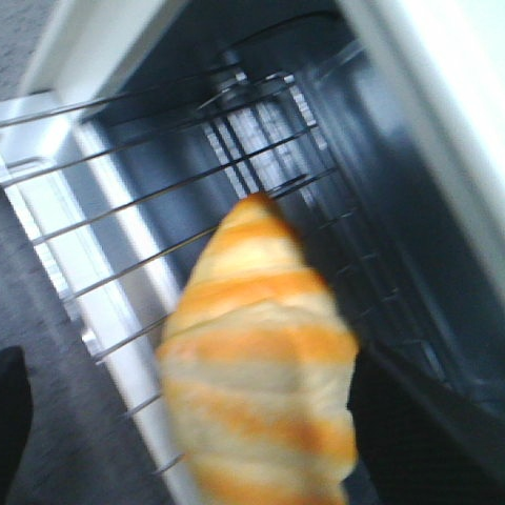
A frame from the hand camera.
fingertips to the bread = 1.9 inches
